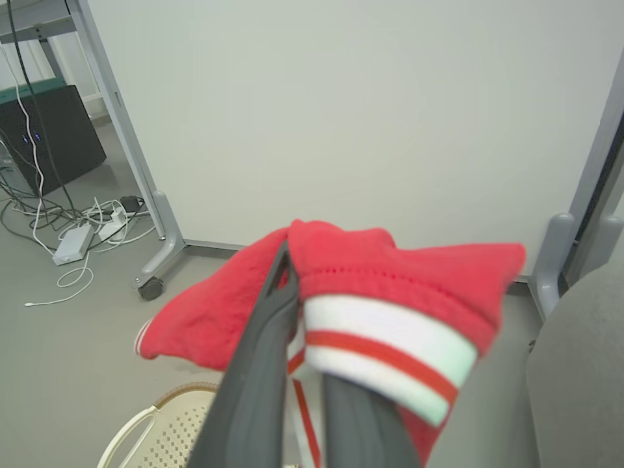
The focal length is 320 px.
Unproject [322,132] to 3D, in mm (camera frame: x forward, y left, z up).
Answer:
(646, -21, 208)

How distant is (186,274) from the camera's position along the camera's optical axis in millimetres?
944

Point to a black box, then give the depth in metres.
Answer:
(49, 137), 1.609 metres

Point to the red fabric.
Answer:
[386,273]

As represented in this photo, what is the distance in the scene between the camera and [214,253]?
1.019 meters

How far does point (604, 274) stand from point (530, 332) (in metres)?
0.356

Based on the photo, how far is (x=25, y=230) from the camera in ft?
4.225

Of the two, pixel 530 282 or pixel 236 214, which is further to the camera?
pixel 236 214

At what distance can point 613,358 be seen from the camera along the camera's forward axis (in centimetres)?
29.2

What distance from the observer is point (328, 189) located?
2.354 feet

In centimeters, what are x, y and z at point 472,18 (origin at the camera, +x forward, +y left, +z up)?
(47.3, -24.5, 33.0)

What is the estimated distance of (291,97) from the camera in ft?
2.044

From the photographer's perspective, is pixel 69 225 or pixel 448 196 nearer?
pixel 448 196

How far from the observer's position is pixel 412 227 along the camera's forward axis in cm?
71.1

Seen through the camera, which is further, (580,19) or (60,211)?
(60,211)

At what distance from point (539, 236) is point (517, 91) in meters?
0.297

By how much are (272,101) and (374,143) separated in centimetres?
22.6

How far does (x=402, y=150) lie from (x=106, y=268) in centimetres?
97.9

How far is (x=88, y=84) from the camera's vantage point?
7.104ft
